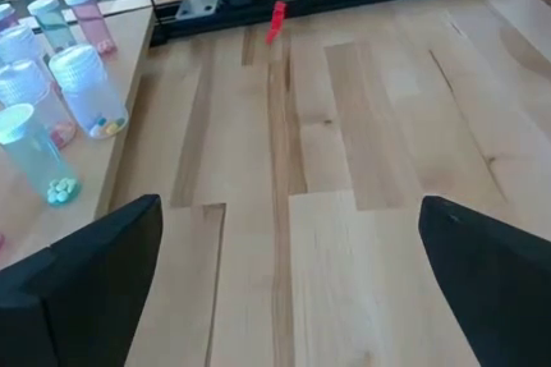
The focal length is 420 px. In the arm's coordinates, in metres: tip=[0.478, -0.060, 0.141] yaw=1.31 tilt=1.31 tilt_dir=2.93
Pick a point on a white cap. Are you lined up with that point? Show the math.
White cap: at (5, 128)
Where the gripper would land if lowered vertically: below the image
Offset right in the image ≈ -0.150 m
Offset up in the image ≈ 0.106 m
Image right, in the arm's axes = (cos(yaw), sin(yaw)) = (cos(1.31), sin(1.31)) = (0.258, 0.966)
Image up, in the arm's axes = (-sin(yaw), cos(yaw)) = (-0.966, 0.258)
Move = offset right · image right + offset up · image up = -0.150 · (0.258, 0.966) + 0.106 · (-0.966, 0.258) = (-0.141, -0.118) m
Target = tip + move = (0.478, -0.060) + (-0.141, -0.118) = (0.337, -0.178) m
Length of the move = √((-0.141)² + (-0.118)²) = 0.184 m
Lined up (within 0.02 m)? 0.184 ≥ 0.02, so no
